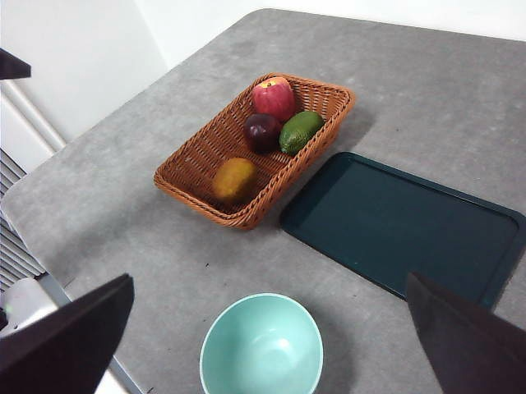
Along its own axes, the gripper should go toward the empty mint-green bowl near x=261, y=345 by 0.009 m left and 0.227 m down.
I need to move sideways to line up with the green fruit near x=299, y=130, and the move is 0.043 m right.
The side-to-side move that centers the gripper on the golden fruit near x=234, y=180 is 0.048 m left.
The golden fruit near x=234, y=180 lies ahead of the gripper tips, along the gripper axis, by 0.379 m.
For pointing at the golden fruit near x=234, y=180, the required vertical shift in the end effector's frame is down.
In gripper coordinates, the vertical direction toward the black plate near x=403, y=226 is down.
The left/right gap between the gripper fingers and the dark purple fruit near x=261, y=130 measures 0.012 m left.
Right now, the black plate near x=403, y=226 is 0.373 m from the gripper tips.
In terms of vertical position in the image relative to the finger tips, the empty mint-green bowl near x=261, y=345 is further down.
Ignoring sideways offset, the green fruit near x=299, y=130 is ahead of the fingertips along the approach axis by 0.430 m.
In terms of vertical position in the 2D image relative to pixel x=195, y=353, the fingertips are further up.
